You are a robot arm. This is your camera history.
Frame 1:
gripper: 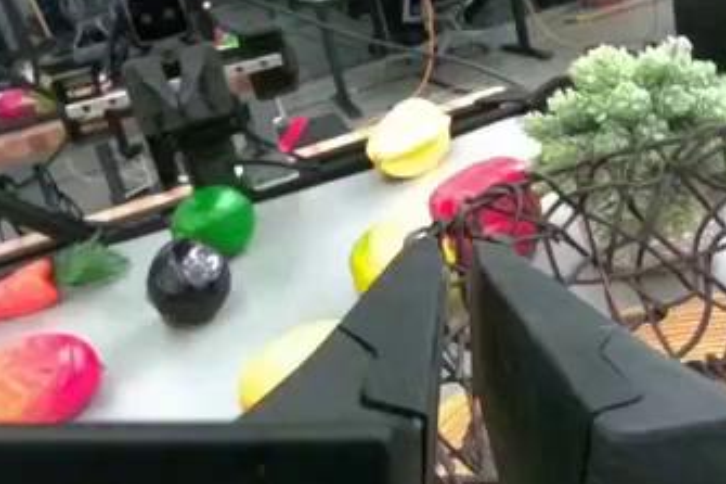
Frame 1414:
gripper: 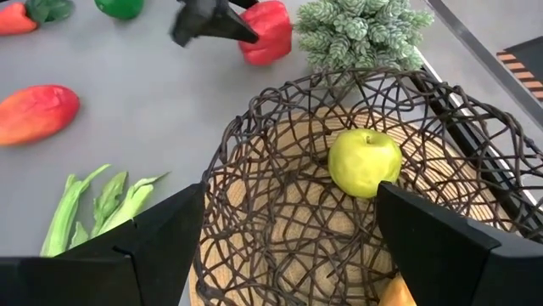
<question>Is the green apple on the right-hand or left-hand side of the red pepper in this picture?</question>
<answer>right</answer>
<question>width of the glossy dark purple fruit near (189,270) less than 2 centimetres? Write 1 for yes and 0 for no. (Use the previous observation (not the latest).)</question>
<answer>0</answer>
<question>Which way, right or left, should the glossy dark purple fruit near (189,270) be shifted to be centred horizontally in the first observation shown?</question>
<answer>right</answer>
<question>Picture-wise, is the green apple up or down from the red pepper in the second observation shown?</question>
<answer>down</answer>
